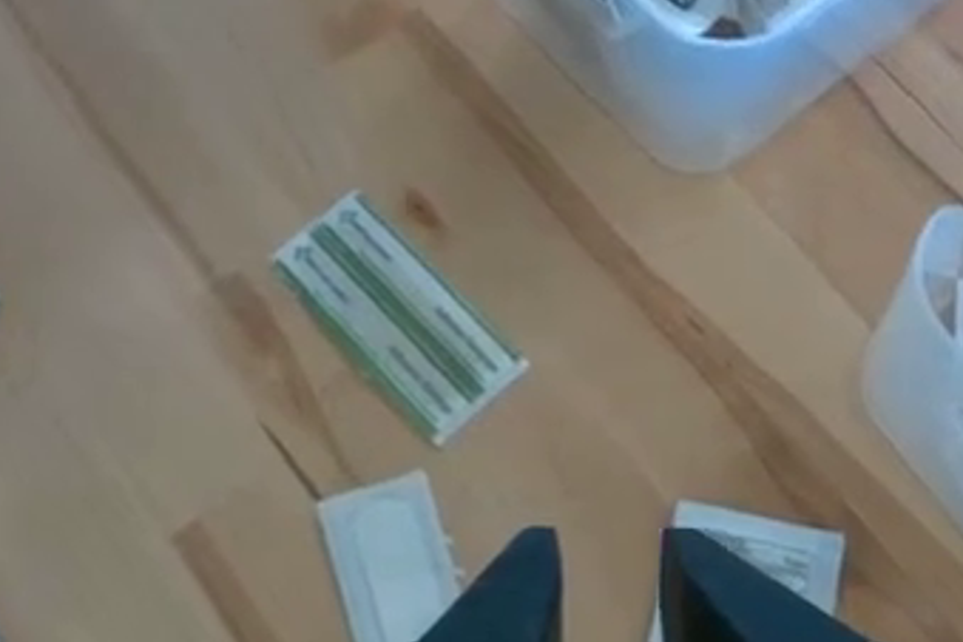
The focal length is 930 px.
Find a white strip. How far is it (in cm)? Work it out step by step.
Position in the image: (384, 535)
Edge pixels: (342, 591), (454, 560)
Size in the image = √((454 - 342)² + (591 - 560)²) = 116 px
Real size ≈ 3.6 cm
Depth = focal length · real size / size in the image = 930 · 3.6 / 116 = 28.9 cm
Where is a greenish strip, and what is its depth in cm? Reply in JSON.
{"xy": [384, 296], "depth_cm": 30.6}
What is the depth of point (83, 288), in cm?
31.3
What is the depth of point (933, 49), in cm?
32.3
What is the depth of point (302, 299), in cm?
30.8
